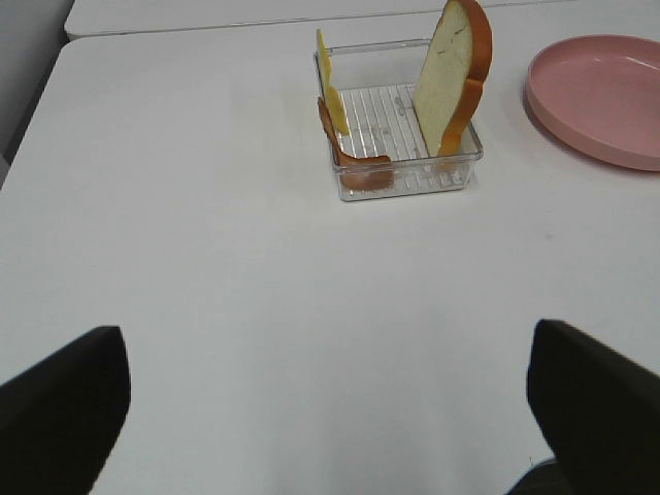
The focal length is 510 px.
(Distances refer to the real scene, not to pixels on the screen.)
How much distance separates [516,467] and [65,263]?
38.4 cm

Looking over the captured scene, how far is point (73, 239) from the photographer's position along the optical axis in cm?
45.9

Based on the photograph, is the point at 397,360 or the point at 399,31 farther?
the point at 399,31

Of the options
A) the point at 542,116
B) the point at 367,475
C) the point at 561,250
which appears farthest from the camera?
the point at 542,116

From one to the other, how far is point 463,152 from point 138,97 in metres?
0.374

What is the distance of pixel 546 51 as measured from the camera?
58.0 centimetres

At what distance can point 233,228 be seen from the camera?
18.22 inches

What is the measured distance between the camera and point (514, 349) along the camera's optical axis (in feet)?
1.247

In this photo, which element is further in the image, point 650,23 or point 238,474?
point 650,23

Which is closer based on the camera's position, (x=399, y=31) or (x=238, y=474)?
(x=238, y=474)

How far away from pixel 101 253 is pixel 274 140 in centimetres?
20.3

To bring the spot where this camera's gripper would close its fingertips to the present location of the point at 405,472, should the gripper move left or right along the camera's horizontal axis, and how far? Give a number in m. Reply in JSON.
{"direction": "right", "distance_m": 0.050}

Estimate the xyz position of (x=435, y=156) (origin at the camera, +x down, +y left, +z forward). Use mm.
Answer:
(-67, -104, 494)

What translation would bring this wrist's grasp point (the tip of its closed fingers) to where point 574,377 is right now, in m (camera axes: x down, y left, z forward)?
(-0.001, -0.049, -0.018)

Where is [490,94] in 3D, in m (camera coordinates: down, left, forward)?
(-0.148, -0.184, 0.580)

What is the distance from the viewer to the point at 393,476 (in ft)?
1.069

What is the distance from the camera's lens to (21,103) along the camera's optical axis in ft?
2.052

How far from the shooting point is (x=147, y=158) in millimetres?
526

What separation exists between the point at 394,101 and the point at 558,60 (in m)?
0.196

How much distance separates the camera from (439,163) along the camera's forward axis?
453 millimetres

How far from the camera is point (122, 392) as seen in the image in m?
0.117

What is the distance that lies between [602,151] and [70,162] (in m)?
0.525

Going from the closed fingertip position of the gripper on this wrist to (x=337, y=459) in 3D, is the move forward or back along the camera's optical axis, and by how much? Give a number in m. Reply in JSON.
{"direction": "forward", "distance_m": 0.213}

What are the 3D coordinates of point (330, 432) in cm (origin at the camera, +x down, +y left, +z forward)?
(14.0, -0.2, 34.5)

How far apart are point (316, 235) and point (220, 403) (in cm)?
16.4

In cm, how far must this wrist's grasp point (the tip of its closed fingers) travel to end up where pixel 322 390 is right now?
25.8

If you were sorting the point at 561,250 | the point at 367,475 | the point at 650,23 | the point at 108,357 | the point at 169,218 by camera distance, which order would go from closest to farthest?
the point at 108,357 < the point at 367,475 < the point at 561,250 < the point at 169,218 < the point at 650,23
